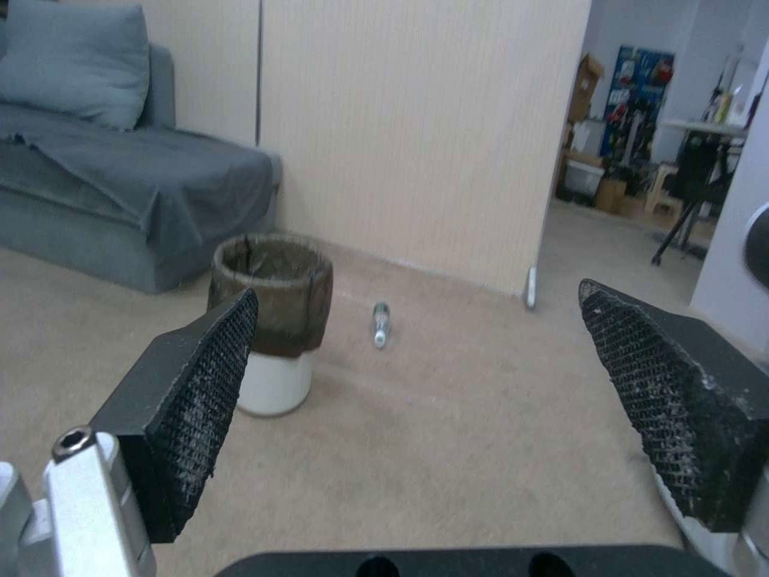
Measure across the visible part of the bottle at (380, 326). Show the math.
Actual size ≈ 13.4 cm
Edge pixels: (380, 302), (380, 347)
Size in the image = 347 − 302 = 45 px
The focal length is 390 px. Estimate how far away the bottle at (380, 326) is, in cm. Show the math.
Depth = focal length × actual size ÷ size in the image = 390 × 13.4 ÷ 45 = 116.1 cm
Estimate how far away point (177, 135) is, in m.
1.652
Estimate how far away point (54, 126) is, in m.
1.358
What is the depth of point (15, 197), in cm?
123.0
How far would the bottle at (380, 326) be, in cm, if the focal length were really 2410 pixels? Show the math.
Depth = focal length × actual size ÷ size in the image = 2410 × 13.4 ÷ 45 = 717.6 cm
